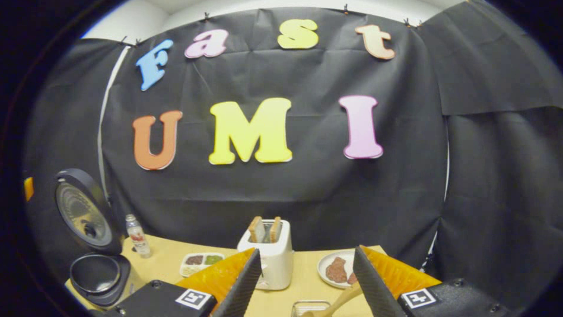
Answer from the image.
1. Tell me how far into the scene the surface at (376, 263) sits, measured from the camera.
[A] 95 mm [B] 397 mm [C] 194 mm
[A] 95 mm
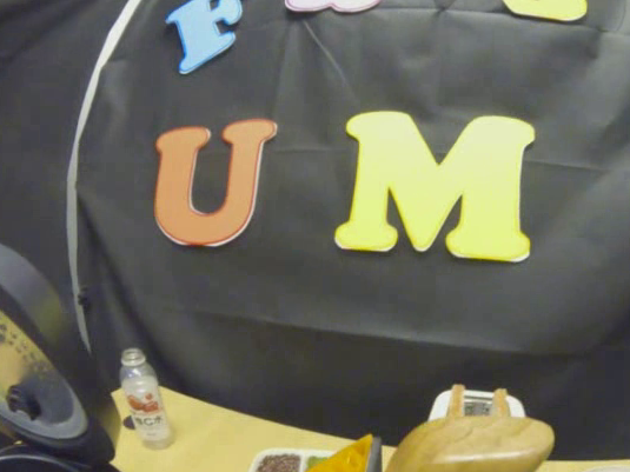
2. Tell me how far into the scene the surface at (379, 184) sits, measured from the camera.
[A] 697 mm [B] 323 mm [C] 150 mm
[A] 697 mm
